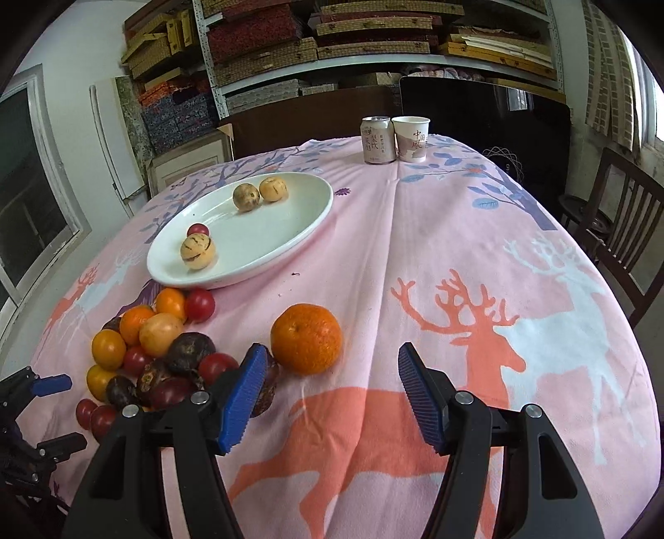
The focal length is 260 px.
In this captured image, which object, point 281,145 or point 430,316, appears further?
point 281,145

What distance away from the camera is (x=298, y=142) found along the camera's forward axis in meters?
1.140

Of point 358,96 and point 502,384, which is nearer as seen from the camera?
point 502,384

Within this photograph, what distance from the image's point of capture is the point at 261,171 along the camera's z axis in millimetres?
531

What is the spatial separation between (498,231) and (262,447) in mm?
294

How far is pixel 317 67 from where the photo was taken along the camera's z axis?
0.896 meters

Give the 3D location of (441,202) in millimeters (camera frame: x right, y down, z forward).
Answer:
(135, -101, 291)

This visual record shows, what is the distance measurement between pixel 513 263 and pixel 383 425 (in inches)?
7.44

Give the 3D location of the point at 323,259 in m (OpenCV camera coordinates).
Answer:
(-0.010, -0.023, 0.255)

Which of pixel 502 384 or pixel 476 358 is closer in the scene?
pixel 502 384

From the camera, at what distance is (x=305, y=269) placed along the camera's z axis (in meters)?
0.246

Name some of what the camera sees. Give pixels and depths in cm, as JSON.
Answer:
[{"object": "lone orange", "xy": [306, 338], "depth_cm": 14.7}]

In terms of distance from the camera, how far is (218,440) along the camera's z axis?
57 millimetres

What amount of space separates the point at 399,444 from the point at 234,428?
9.6 centimetres

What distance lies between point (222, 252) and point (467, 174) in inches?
14.75

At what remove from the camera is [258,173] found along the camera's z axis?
0.527 metres

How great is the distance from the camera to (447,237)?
0.241m

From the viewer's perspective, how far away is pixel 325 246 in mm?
270
